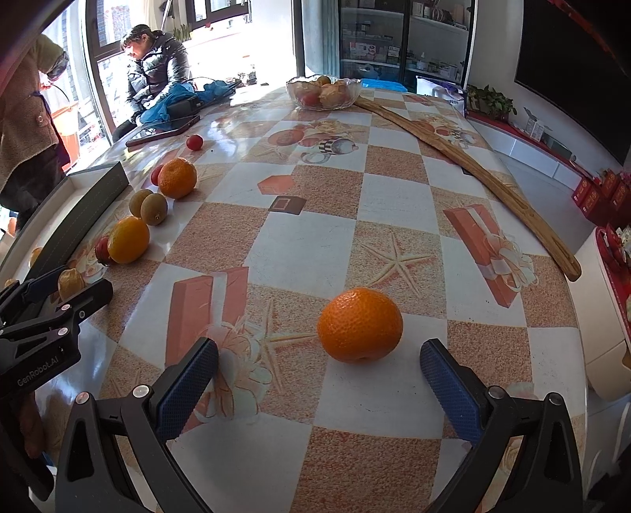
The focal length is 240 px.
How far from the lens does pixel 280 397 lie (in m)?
0.099

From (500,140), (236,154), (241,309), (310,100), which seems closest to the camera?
(241,309)

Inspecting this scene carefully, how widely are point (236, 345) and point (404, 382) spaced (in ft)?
0.277

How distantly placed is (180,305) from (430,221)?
180 millimetres

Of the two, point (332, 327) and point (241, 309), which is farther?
point (241, 309)

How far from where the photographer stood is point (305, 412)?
9.5 cm

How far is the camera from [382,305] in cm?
9.1

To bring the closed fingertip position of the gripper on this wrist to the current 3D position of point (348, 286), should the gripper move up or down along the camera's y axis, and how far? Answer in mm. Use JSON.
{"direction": "up", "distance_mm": 27}

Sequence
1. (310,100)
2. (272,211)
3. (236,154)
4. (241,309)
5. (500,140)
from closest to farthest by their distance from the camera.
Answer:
1. (241,309)
2. (272,211)
3. (236,154)
4. (310,100)
5. (500,140)

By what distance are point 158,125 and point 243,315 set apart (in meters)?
0.478

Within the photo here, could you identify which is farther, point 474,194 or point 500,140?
point 500,140

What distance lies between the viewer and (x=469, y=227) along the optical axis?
0.534 ft

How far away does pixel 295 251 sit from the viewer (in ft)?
0.490

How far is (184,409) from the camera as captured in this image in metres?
0.069

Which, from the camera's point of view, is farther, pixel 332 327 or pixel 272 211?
pixel 272 211

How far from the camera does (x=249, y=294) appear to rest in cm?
13.2

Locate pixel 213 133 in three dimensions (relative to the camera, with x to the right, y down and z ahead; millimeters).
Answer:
(-150, -196, 285)

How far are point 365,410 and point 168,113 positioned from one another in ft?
1.859

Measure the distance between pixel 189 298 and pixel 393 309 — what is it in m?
0.113

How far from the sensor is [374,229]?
0.161 metres

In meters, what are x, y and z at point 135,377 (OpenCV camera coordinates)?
(-0.103, 0.061, 0.099)

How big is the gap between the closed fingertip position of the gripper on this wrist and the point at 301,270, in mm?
40

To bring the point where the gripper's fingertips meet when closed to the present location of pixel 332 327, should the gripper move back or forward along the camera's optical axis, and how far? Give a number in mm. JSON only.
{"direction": "back", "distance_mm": 37}

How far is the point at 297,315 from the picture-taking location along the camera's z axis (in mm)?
125

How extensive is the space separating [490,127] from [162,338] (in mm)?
2056

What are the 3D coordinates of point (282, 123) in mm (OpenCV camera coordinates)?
(-49, -200, 287)

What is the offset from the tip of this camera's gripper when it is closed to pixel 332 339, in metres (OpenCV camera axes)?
(0.005, -0.009, -0.037)
